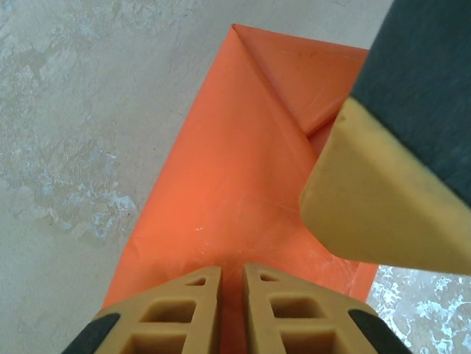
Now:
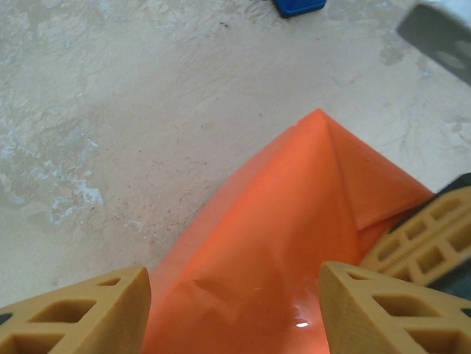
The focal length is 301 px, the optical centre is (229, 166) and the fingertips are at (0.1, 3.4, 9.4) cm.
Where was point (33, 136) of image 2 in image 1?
[63, 167]
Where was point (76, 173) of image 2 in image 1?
[106, 188]
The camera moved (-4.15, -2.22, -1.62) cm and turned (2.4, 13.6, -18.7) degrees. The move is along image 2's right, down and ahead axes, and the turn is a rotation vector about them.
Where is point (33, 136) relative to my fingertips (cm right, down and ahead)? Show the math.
In image 1: (63, 167)
Lens distortion: small
Corrected for the turn = (63, 167) rotated by (-2.4, -13.6, 18.7) degrees = (-36, 105)
Shift in x = -36 - 33 = -69 px
Pixels from centre = -36 - 229 = -265 px
Depth = (focal length * move right - pixels from centre * move ahead) / shift = (301 * (-4.15) - (-265) * (-1.62)) / (-69) = (-1249.15 - 429.3) / (-69) = -1678.45 / (-69) = 24.3 cm
Right of the camera ~ -16.0 cm
Down from the camera ~ -2.4 cm
Offset = (right, down, depth) - fingertips = (-16.0, -2.4, 24.3) - (0.1, 3.4, 9.4) = (-16.1, -5.8, 14.9) cm
If I closed now, would that point be between the fingertips? no
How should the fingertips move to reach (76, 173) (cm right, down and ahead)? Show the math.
In image 1: (106, 188)
Lens distortion: small
Corrected for the turn = (106, 188) rotated by (-2.4, -13.6, 18.7) degrees = (10, 145)
Shift in x = 10 - 76 = -66 px
Pixels from centre = 10 - 229 = -219 px
Depth = (focal length * move right - pixels from centre * move ahead) / shift = (301 * (-4.15) - (-219) * (-1.62)) / (-66) = (-1249.15 - 354.78) / (-66) = -1603.93 / (-66) = 24.3 cm
Right of the camera = (x - centre x) * depth / focal length = (76 - 229) * 24.3 / 301 = -12.4 cm
Down from the camera = (y - centre y) * depth / focal length = (173 - 166) * 24.3 / 301 = 0.6 cm
Offset = (right, down, depth) - fingertips = (-12.4, 0.6, 24.3) - (0.1, 3.4, 9.4) = (-12.5, -2.8, 14.9) cm
If I closed now, would that point be between the fingertips? no
